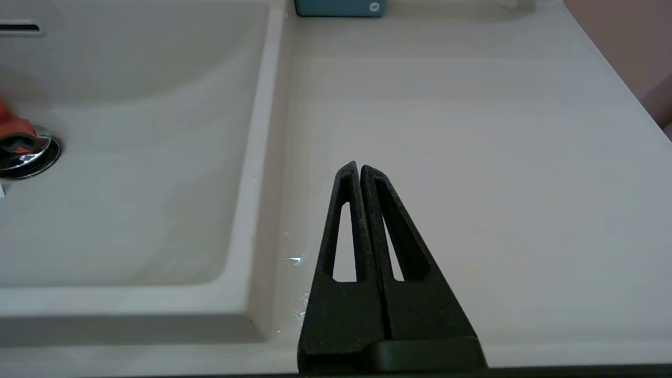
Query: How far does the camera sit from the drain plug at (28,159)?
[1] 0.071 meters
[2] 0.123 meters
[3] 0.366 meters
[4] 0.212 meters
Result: [3] 0.366 meters
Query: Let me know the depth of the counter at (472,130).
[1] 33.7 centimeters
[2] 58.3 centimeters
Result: [1] 33.7 centimeters
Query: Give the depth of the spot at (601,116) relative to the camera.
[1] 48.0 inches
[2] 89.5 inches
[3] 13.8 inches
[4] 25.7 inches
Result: [3] 13.8 inches
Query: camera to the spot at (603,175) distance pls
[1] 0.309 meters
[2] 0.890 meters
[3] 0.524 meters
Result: [1] 0.309 meters
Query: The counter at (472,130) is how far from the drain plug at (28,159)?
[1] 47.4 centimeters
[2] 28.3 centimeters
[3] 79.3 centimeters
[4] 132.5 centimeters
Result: [1] 47.4 centimeters
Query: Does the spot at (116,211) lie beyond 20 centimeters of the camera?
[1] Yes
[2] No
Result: [1] Yes
